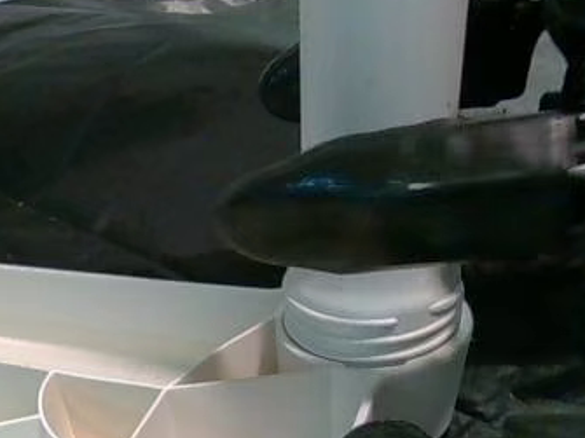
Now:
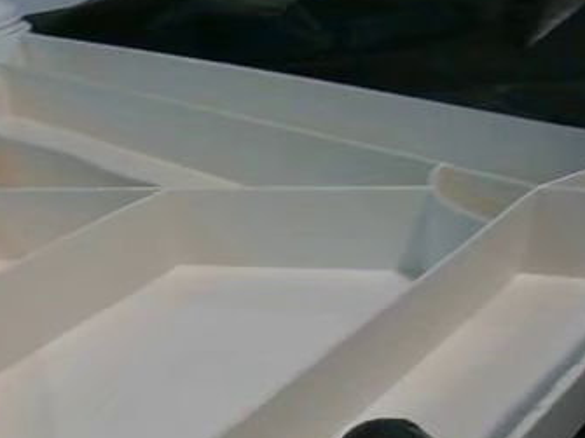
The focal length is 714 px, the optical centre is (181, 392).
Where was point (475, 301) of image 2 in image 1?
out of view
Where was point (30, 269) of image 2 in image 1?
out of view
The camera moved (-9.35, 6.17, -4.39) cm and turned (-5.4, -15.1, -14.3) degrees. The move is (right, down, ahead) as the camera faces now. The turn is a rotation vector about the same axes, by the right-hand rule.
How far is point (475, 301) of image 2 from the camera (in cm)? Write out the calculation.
In image 1: out of view, so can't triangulate
Estimated depth ≈ 20.7 cm
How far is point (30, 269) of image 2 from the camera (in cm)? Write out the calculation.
In image 1: out of view, so can't triangulate
Estimated depth ≈ 22.1 cm
